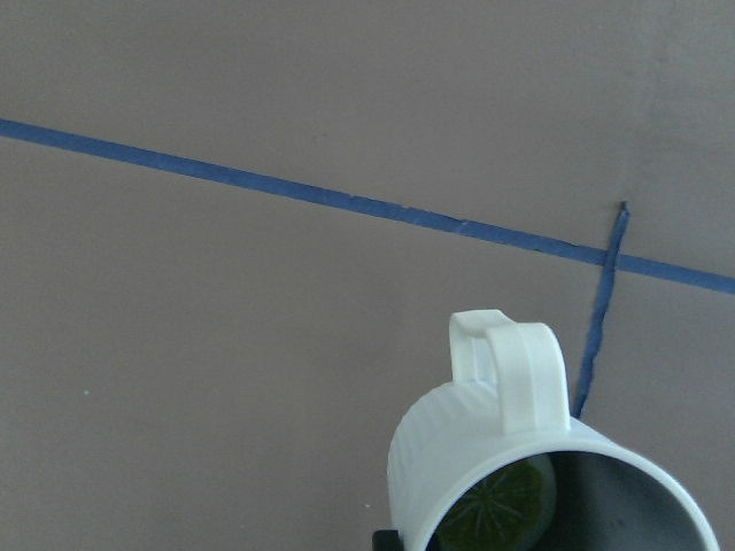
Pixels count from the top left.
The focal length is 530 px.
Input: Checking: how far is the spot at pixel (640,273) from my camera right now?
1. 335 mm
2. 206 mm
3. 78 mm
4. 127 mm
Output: 1. 335 mm
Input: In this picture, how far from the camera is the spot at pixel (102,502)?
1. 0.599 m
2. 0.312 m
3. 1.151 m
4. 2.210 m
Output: 2. 0.312 m
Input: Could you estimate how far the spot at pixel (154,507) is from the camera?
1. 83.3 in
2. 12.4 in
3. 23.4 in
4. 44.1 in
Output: 2. 12.4 in
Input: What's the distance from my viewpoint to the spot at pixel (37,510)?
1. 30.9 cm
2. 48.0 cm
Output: 1. 30.9 cm
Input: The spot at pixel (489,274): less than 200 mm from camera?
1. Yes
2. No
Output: 2. No
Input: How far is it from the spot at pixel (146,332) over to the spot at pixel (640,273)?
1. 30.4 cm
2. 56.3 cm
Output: 1. 30.4 cm
